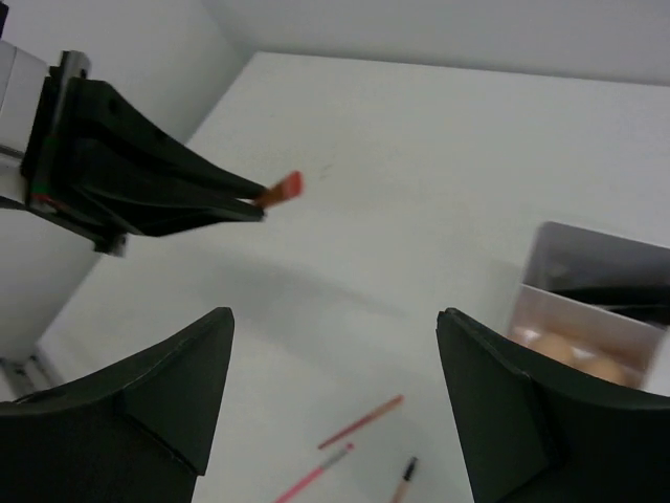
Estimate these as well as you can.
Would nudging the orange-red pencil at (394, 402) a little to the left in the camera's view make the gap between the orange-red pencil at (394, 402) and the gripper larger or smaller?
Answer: smaller
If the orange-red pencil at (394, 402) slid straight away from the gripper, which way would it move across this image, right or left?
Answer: right
